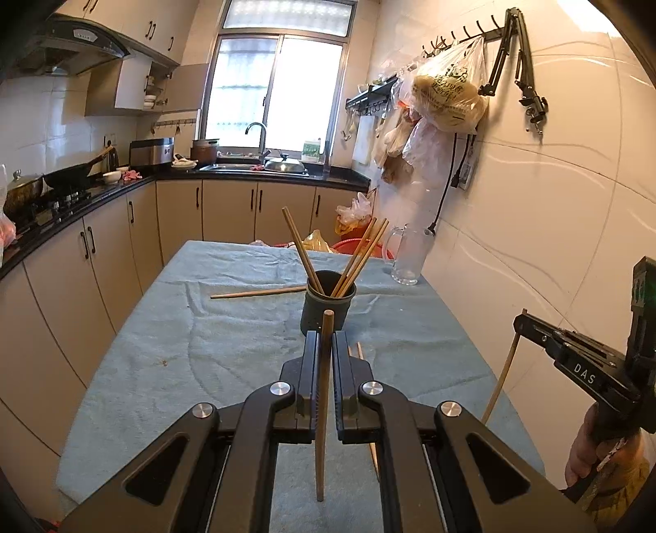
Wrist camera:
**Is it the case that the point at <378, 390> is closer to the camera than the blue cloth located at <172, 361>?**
yep

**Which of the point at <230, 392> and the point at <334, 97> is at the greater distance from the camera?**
point at <334, 97>

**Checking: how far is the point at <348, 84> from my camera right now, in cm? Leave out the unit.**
164.1

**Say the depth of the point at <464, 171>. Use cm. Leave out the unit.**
65.8

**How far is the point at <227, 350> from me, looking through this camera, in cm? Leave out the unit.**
36.3

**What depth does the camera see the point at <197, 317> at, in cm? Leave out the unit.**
41.2

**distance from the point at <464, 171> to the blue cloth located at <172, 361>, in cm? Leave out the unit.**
87.6

